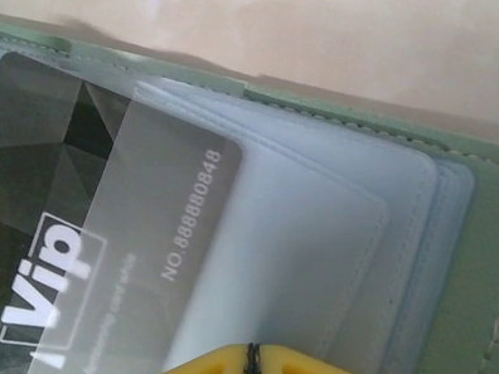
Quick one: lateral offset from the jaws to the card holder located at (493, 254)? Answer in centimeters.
3.9 to the right
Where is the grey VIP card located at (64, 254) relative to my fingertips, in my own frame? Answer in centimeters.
3.8 to the left, then 1.6 up, then 1.5 forward
